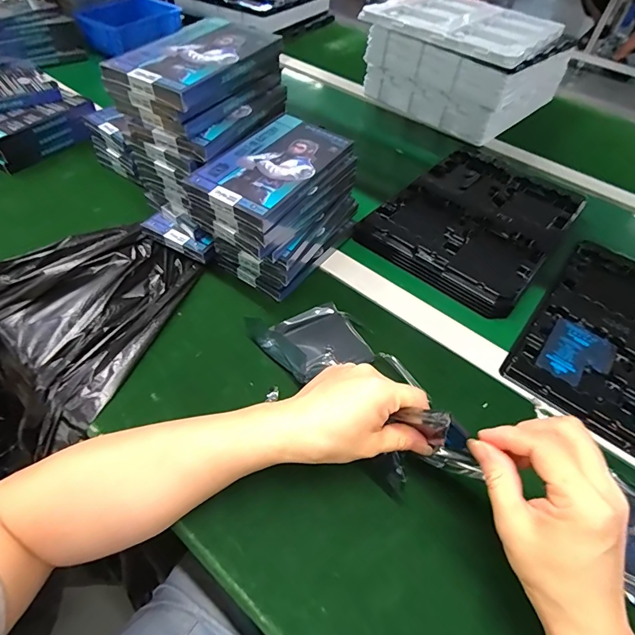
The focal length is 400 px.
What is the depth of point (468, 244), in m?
0.546
